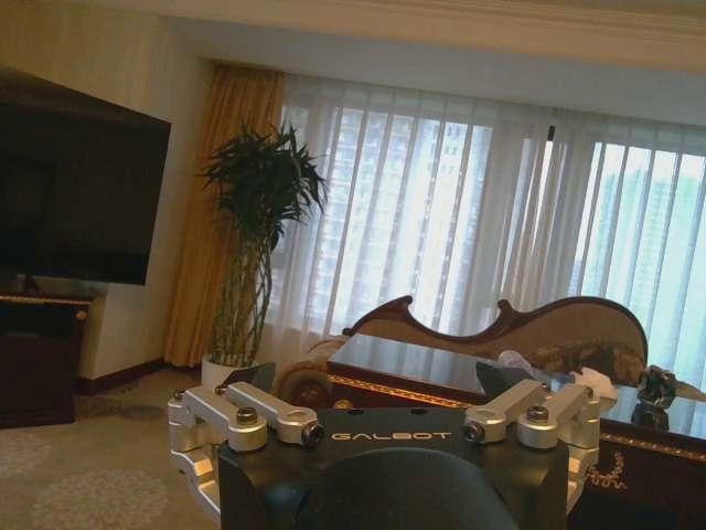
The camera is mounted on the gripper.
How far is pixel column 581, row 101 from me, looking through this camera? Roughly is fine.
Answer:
about 257 cm
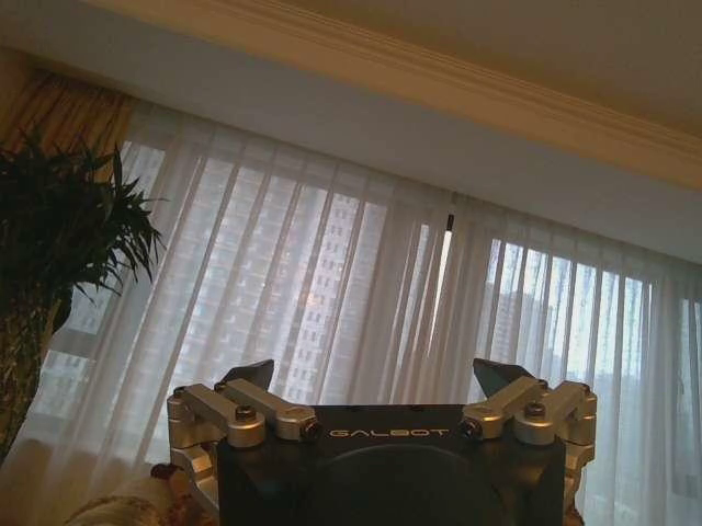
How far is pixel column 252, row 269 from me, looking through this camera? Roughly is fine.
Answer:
about 236 cm
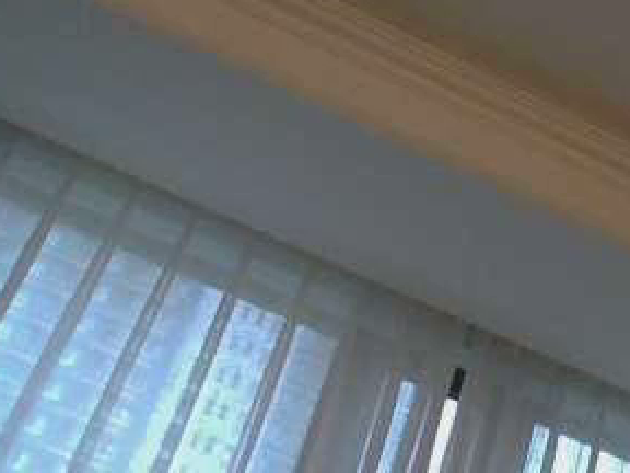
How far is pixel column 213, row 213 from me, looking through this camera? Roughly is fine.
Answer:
about 264 cm
